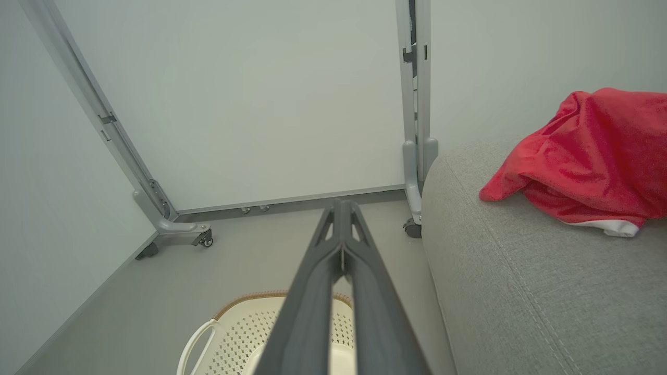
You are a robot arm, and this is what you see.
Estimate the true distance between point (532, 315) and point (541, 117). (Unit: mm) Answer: 728 mm
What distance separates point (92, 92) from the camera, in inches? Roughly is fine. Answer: 31 in
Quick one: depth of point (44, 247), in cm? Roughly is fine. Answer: 61 cm
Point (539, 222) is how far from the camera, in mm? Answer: 278 mm
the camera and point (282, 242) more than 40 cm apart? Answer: yes
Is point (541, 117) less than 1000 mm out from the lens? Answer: yes
